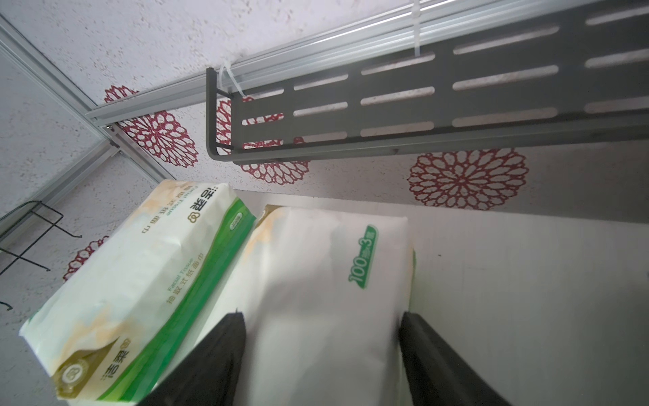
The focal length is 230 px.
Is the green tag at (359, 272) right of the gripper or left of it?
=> right
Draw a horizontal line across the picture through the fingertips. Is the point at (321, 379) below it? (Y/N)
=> Y
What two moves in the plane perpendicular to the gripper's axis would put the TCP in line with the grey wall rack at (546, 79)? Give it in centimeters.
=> 18.4 centimeters to the right and 8.7 centimeters up
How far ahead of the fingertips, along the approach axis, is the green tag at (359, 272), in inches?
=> 0.5 inches
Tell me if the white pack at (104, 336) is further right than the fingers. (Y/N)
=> N
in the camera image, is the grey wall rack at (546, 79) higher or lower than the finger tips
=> higher
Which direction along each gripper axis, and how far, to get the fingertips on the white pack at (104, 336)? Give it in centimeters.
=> 12.1 centimeters to the left, 3.2 centimeters down and 1.7 centimeters forward
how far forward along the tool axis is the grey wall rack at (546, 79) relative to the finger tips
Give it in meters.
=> 0.146 meters
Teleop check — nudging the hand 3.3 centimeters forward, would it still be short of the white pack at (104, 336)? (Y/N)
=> N
